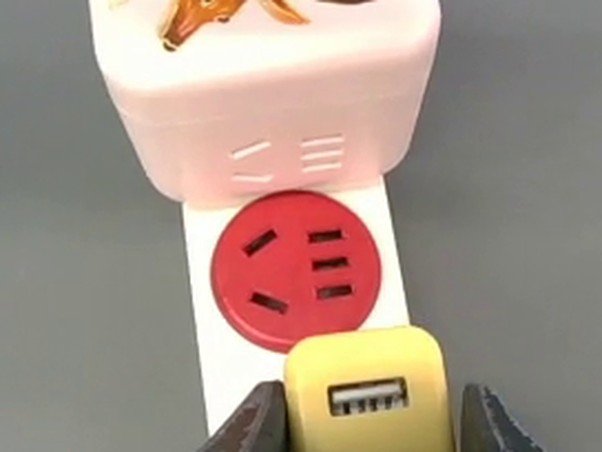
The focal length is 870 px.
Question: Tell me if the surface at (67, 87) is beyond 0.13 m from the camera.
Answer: Yes.

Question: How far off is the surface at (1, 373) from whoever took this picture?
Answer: 20.6 cm.

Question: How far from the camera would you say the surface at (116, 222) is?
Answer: 22.1 cm.

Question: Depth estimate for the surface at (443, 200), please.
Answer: 23.0 cm.

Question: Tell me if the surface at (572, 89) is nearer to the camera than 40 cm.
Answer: Yes.

